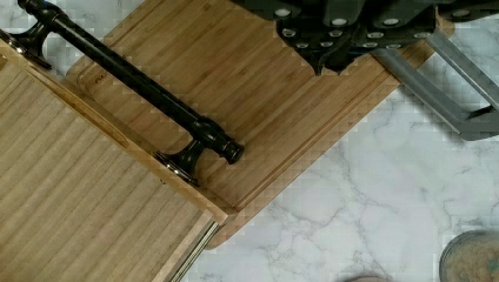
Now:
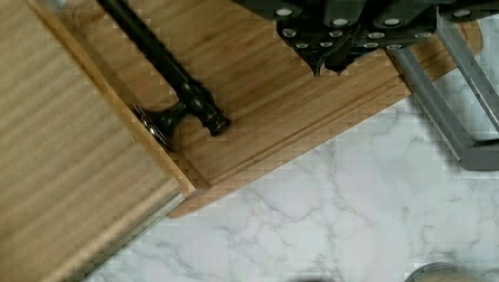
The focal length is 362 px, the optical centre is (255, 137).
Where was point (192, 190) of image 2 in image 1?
[225, 217]
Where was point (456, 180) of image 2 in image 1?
[461, 152]
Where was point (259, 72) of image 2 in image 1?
[258, 96]
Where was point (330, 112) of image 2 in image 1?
[331, 117]
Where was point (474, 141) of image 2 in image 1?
[468, 113]
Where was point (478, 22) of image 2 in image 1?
hidden
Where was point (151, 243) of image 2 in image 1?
[196, 278]
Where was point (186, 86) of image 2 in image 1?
[197, 124]
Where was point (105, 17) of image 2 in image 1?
[106, 76]
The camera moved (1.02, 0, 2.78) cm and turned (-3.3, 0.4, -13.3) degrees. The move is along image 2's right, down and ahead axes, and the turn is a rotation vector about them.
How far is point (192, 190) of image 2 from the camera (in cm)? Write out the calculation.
Same point in image 1: (225, 217)
Lens distortion: small
Corrected for the turn = (225, 217) rotated by (3.3, -0.4, 13.3) degrees = (208, 186)
Shift in x = 208 − 192 = 16 px
Pixels from centre = 208 − 255 = -47 px
Depth = (focal length × move right − pixels from centre × move ahead) / shift = (362 × 1.02 − (-47) × 2.78) / 16 = (369.24 − (-130.66)) / 16 = 499.9 / 16 = 31.2 cm
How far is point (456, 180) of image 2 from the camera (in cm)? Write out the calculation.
Same point in image 1: (461, 152)
Lens distortion: small
Corrected for the turn = (461, 152) rotated by (3.3, -0.4, 13.3) degrees = (450, 178)
Shift in x = 450 − 456 = -6 px, too small to triangulate
Estimated depth ≈ 40.4 cm
